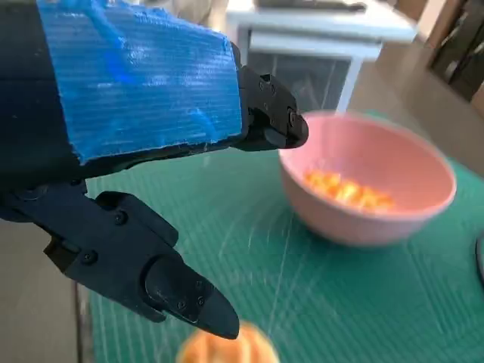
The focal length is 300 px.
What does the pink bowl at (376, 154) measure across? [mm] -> Approximately 166 mm.
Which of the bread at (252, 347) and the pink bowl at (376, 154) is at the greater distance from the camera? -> The farther one is the pink bowl.
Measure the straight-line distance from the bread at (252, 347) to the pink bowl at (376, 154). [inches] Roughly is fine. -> Around 12 in, point to point.
